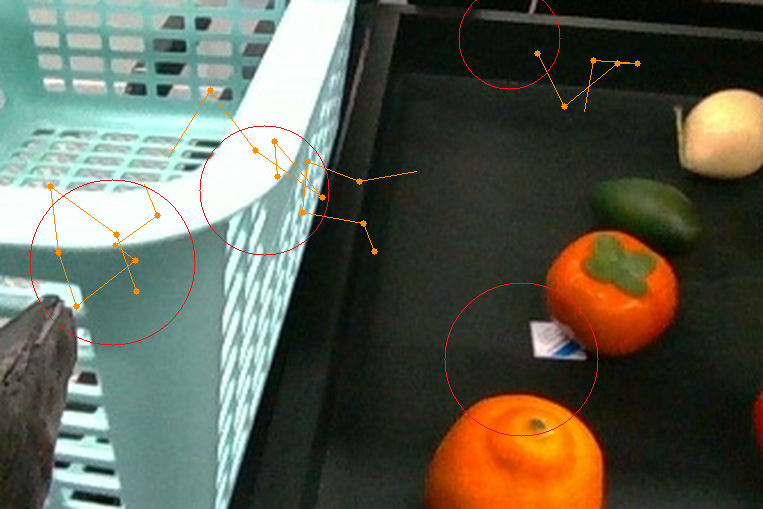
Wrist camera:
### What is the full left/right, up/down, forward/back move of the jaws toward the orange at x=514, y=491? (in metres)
right: 0.071m, down: 0.301m and forward: 0.222m

